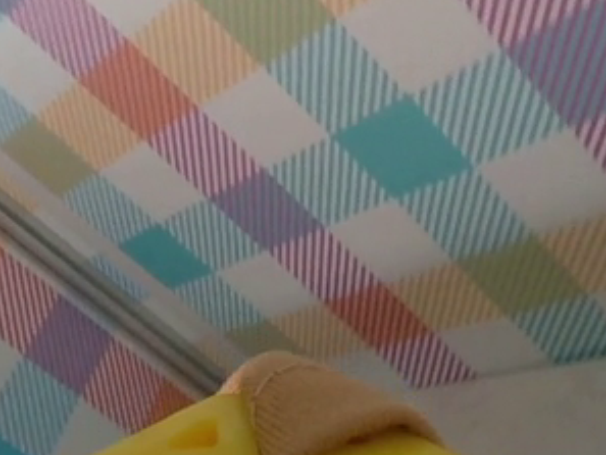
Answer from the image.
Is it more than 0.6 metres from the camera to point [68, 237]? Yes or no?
Yes
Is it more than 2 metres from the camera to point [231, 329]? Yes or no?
No
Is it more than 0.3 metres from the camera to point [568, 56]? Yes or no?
Yes
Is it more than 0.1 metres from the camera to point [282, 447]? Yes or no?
No
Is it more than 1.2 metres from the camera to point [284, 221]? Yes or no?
No
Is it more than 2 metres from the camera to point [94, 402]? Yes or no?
No
